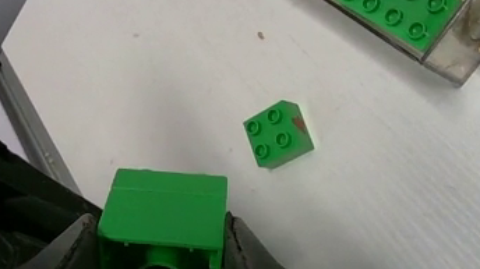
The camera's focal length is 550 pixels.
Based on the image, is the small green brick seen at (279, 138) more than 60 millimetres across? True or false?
False.
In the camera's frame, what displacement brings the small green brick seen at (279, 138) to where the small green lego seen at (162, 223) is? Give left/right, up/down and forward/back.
63 millimetres left, then 32 millimetres down, then 193 millimetres back.
